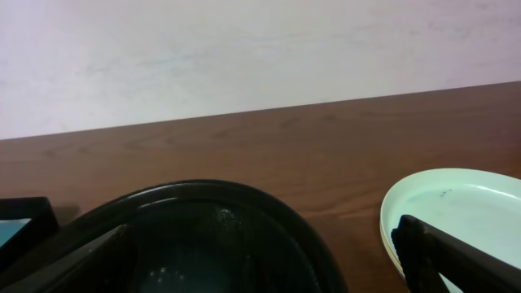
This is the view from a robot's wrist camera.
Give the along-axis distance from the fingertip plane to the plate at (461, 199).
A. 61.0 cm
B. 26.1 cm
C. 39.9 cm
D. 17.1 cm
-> D
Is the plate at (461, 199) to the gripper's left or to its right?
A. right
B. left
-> A
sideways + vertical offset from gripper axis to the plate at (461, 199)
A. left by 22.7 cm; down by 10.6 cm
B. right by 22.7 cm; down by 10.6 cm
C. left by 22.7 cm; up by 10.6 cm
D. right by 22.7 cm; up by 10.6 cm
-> B
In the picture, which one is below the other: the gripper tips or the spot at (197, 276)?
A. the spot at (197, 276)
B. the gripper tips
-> A
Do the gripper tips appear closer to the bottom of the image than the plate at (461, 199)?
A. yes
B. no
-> A
